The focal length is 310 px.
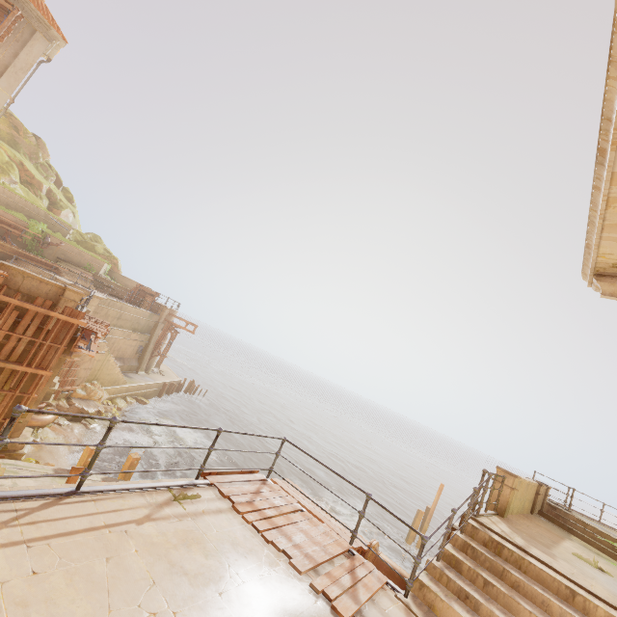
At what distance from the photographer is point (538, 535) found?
8305 mm

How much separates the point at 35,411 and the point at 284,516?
437 cm

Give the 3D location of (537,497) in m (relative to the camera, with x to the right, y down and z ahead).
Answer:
(8.88, 7.34, 11.96)

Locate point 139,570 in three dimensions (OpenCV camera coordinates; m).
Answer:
(-1.80, 2.79, 3.29)

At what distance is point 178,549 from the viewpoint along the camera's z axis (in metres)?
3.83

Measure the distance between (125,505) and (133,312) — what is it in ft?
86.4

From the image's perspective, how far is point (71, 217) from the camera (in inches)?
1382

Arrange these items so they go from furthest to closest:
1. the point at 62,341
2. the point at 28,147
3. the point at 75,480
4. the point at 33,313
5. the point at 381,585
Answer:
the point at 28,147, the point at 62,341, the point at 33,313, the point at 381,585, the point at 75,480

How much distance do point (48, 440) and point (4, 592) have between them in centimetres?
1745

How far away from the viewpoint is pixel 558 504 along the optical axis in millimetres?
13562

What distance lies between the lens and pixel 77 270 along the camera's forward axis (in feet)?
87.6

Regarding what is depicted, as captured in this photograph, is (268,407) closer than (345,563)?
No

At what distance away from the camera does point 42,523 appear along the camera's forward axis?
3.32m

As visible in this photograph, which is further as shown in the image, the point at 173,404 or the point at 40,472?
the point at 173,404

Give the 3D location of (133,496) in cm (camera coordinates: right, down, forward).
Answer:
(-249, 268, 439)

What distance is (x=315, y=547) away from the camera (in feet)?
16.9

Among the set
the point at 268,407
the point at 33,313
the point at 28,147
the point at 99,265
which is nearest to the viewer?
the point at 33,313

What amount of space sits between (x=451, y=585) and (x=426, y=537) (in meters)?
1.08

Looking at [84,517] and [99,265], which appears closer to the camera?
[84,517]

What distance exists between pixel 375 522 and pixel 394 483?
65.4 ft

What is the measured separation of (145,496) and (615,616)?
7607mm

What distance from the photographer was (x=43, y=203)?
31219 millimetres

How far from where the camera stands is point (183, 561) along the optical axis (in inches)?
144
